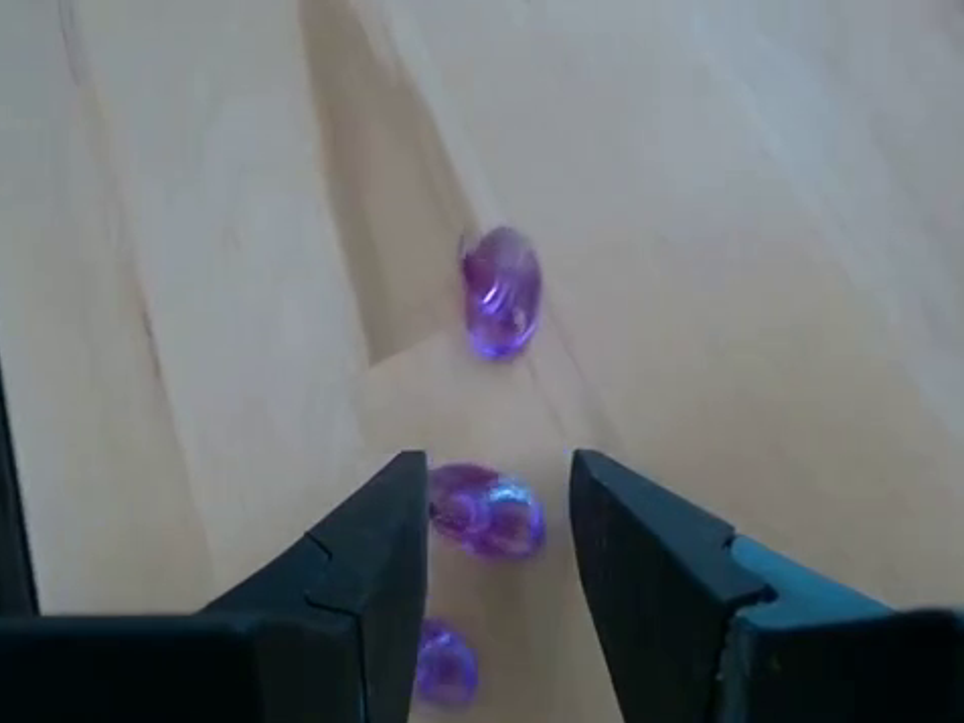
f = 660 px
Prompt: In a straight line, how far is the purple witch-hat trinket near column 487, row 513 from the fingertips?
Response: 0.010 meters

